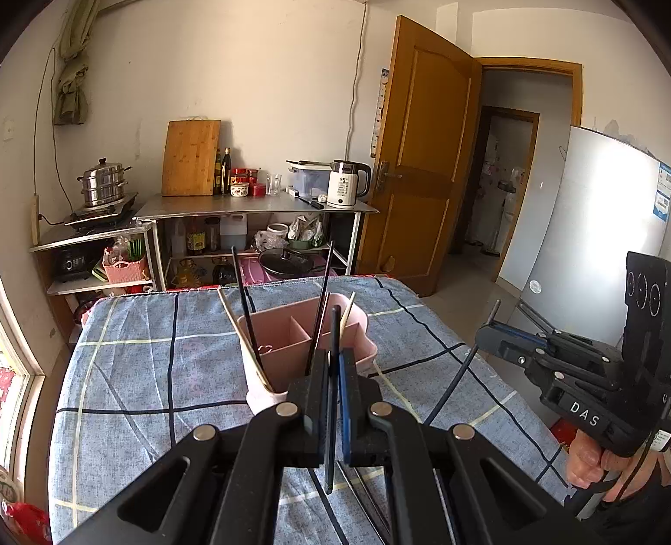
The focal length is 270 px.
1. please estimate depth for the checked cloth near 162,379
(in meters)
Roughly 0.31 m
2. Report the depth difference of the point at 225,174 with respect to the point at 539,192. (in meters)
Roughly -0.68 m
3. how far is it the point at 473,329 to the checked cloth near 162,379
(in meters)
Roughly 1.96 m
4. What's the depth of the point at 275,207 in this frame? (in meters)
Roughly 1.19 m
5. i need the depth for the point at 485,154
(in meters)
Roughly 2.76 m
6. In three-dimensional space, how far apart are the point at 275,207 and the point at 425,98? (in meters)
Roughly 1.08 m
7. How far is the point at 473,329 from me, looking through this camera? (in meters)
Roughly 1.77 m
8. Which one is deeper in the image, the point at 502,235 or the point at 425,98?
The point at 502,235
